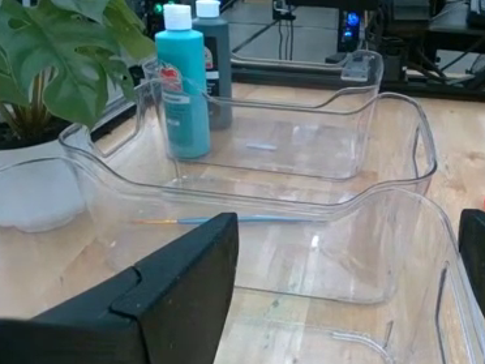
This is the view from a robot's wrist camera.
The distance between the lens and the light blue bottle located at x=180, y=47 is 432 millimeters.
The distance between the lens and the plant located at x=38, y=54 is 260 millimeters.
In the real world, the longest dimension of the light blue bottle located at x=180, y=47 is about 164 millimeters.
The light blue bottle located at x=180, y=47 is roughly 44 millimeters across.
